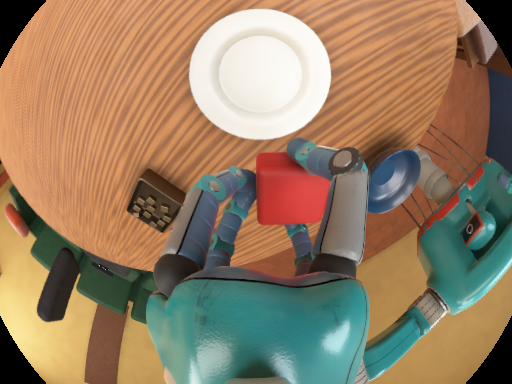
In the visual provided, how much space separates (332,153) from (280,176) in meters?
0.035

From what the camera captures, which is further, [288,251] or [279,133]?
[288,251]

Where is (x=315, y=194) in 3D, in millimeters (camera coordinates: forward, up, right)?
(105, -2, 38)

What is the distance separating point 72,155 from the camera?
0.807 ft

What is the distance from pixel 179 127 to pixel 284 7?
24.7 centimetres

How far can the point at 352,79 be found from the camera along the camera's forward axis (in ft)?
0.647

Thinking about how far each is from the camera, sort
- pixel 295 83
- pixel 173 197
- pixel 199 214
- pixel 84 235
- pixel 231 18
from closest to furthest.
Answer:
pixel 199 214 → pixel 231 18 → pixel 295 83 → pixel 173 197 → pixel 84 235

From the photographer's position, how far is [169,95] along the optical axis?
211 millimetres

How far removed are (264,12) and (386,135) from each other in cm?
29.7

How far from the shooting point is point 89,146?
24.2cm

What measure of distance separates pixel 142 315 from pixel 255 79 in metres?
2.533

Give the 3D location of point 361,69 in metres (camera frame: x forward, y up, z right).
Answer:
(0.184, 0.193, 0.166)

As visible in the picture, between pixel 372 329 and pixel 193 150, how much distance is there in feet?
10.330

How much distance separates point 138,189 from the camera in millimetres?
316

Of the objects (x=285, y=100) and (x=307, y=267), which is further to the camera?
(x=285, y=100)

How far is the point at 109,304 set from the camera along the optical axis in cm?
117.8

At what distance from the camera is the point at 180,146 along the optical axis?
10.57 inches

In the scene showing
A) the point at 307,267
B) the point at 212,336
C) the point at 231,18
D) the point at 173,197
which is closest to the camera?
the point at 212,336

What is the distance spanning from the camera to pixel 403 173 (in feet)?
0.956

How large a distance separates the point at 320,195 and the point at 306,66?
17.4 cm

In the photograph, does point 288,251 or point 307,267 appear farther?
point 288,251

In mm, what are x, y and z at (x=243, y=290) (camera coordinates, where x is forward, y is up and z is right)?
(29, -19, -2)

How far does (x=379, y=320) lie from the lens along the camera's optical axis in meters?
1.584
